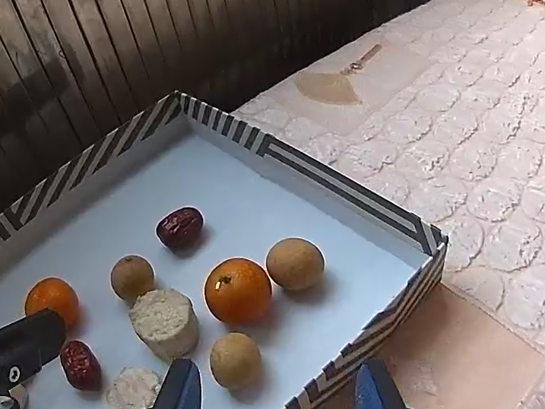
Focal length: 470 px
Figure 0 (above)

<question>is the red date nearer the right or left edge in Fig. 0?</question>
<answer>left</answer>
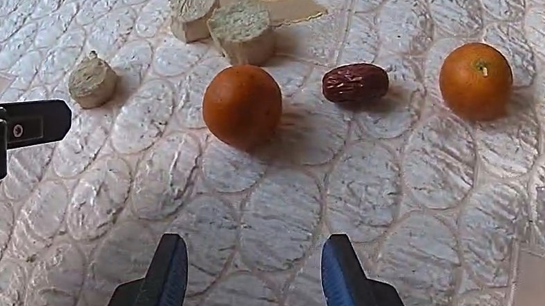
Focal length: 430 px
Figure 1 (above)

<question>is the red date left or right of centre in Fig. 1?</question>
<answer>right</answer>
